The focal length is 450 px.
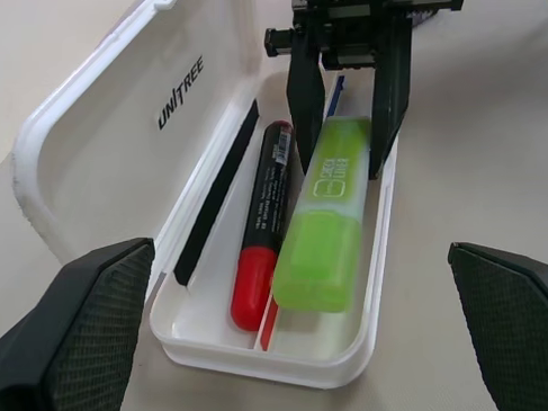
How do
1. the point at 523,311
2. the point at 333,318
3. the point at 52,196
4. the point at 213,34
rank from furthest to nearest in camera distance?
the point at 213,34, the point at 333,318, the point at 52,196, the point at 523,311

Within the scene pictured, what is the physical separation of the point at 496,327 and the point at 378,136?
128mm

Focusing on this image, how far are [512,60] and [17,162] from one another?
0.284 m

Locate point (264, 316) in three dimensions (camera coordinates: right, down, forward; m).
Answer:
(-0.004, 0.045, 0.176)

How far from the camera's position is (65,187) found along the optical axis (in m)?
0.139

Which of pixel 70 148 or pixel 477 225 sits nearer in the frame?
pixel 70 148

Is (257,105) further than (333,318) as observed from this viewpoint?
Yes

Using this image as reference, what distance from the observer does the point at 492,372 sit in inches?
3.26

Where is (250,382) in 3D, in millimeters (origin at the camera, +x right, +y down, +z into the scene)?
(-9, 69, 171)

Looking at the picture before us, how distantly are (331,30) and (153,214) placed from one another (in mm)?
125

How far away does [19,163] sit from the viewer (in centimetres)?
12.0

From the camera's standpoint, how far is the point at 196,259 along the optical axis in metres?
0.215

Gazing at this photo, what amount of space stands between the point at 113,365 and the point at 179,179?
15.3 centimetres

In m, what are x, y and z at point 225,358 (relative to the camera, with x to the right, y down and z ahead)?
(-0.019, 0.059, 0.168)

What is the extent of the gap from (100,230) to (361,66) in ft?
0.524

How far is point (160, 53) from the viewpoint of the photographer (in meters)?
0.189

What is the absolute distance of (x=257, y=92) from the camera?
0.298 metres

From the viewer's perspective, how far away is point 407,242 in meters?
0.198

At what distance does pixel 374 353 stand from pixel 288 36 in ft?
0.526

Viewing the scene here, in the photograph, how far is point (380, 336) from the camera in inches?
6.80

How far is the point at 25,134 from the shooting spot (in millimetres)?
122

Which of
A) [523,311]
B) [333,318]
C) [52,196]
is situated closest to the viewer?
[523,311]

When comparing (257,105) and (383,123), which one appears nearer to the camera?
(383,123)
